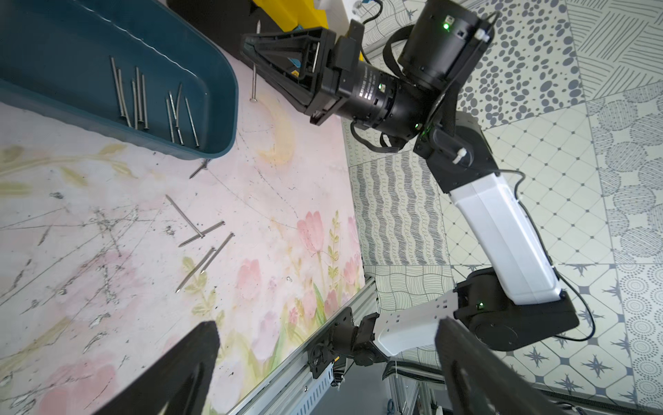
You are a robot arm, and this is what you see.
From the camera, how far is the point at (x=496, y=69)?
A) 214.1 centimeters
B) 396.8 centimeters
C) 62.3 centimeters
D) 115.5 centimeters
C

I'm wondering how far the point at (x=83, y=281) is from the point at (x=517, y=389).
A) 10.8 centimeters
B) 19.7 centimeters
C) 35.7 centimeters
C

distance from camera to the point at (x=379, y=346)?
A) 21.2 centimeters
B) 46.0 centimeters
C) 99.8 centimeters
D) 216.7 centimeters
B

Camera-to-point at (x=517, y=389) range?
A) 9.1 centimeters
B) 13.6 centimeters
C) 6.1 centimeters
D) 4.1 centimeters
C

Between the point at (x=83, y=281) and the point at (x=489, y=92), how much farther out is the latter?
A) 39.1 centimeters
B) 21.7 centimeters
A

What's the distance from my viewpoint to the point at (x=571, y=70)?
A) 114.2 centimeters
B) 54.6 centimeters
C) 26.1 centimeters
B

